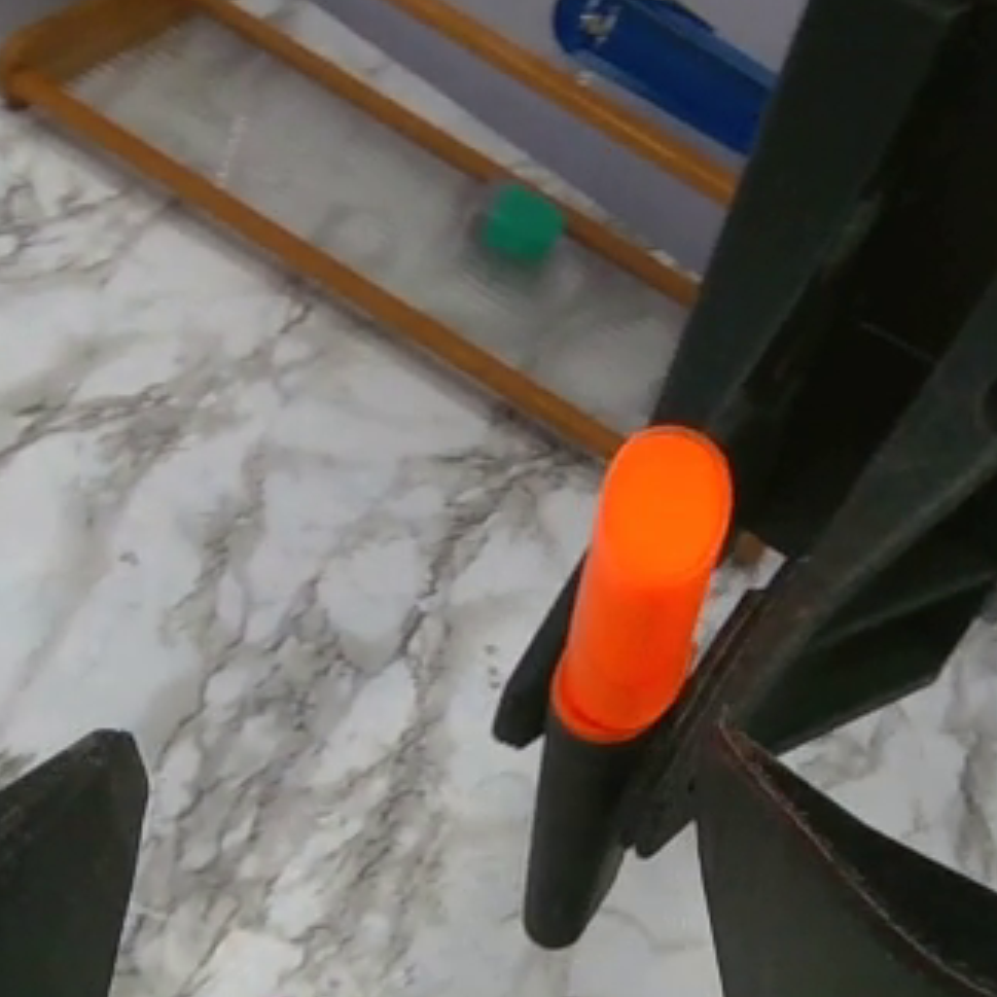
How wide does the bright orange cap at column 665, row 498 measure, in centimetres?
About 1.5cm, judging by the image.
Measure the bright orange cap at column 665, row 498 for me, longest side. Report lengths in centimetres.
I'd say 4.4cm.
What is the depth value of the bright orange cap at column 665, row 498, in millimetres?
Estimated at 146mm.
